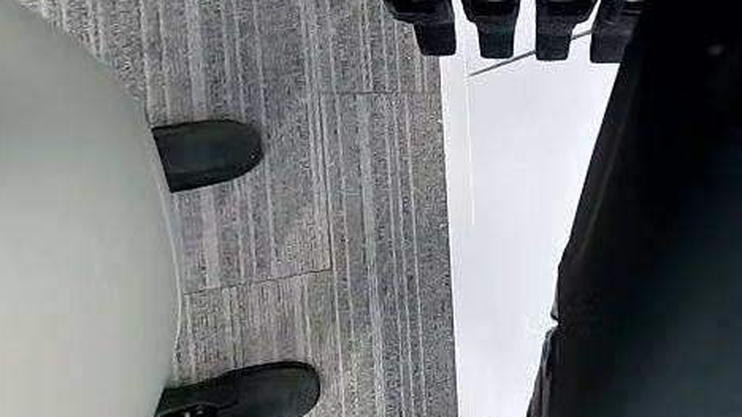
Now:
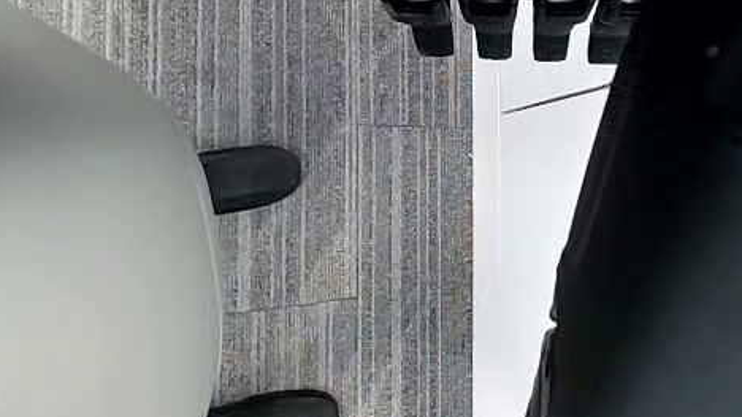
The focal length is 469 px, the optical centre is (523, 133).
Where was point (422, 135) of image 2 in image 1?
[388, 102]
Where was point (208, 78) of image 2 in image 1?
[155, 50]
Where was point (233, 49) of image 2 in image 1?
[180, 19]
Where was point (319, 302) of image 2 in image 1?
[292, 275]
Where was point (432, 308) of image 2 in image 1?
[409, 275]
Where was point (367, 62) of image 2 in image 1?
[325, 27]
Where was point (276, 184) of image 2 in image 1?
[236, 159]
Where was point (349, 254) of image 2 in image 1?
[320, 226]
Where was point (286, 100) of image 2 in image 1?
[241, 70]
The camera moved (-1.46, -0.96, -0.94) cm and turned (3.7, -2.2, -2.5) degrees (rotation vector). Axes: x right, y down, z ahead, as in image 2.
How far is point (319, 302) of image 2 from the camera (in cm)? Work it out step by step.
Same point in image 1: (292, 275)
Lens distortion: small
Corrected for the turn = (292, 275) rotated by (-3.7, 2.2, 2.5) degrees = (303, 296)
Disparity in x = 303 - 319 = -16 px
Pixels from centre = 303 - 523 = -220 px
Depth = (focal length · move right - pixels from centre · move ahead) / disparity = (469 · (-1.46) - (-220) · (-0.94)) / (-16) = (-684.74 - 206.8) / (-16) = -891.54 / (-16) = 55.7 cm
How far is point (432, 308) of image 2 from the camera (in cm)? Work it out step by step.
Same point in image 1: (409, 275)
Lens distortion: small
Corrected for the turn = (409, 275) rotated by (-3.7, 2.2, 2.5) degrees = (419, 302)
Disparity in x = 419 - 432 = -13 px
Pixels from centre = 419 - 523 = -104 px
Depth = (focal length · move right - pixels from centre · move ahead) / disparity = (469 · (-1.46) - (-104) · (-0.94)) / (-13) = (-684.74 - 97.76) / (-13) = -782.5 / (-13) = 60.2 cm
